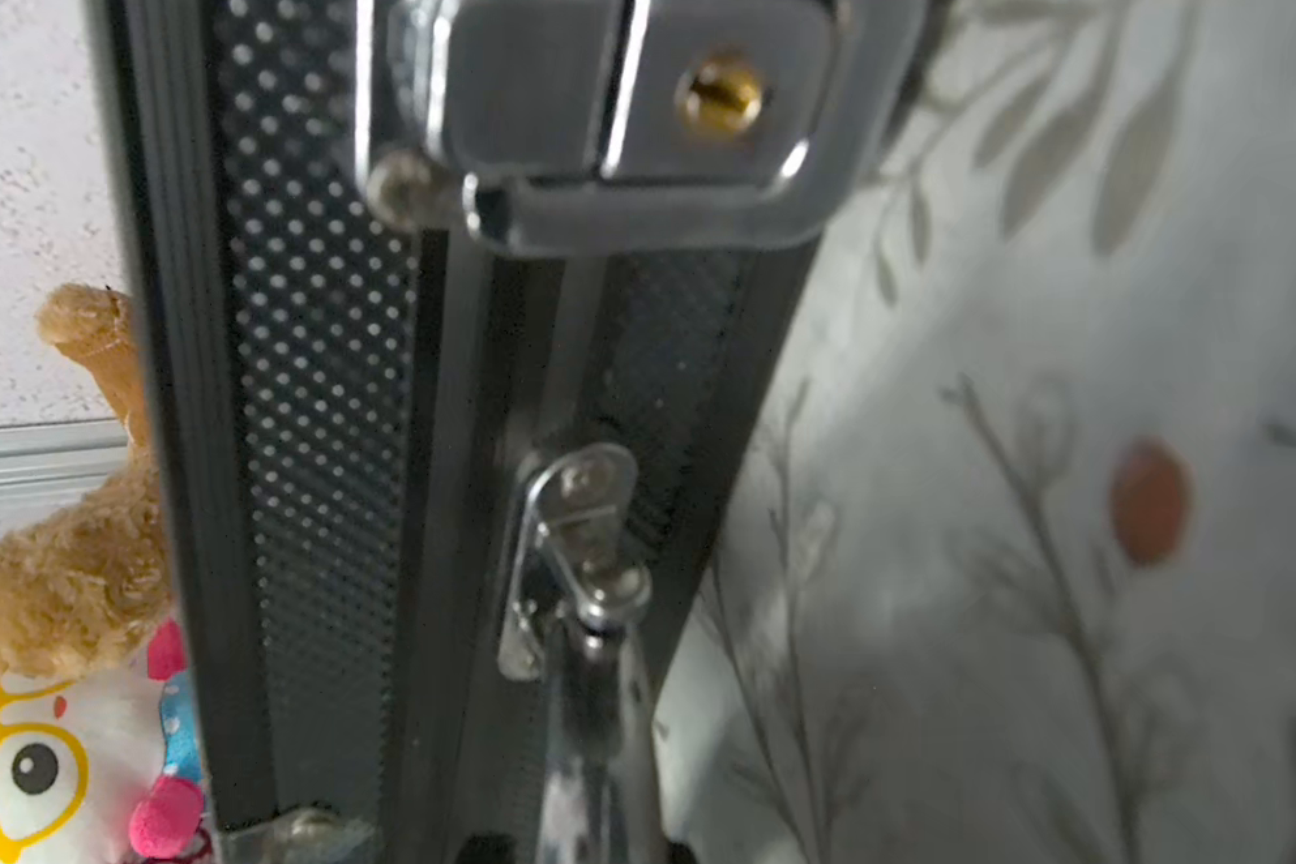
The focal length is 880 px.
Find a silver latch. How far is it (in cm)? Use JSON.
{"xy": [644, 3], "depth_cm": 6.2}
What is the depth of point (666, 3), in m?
0.062
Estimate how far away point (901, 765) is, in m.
0.083
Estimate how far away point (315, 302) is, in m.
0.078
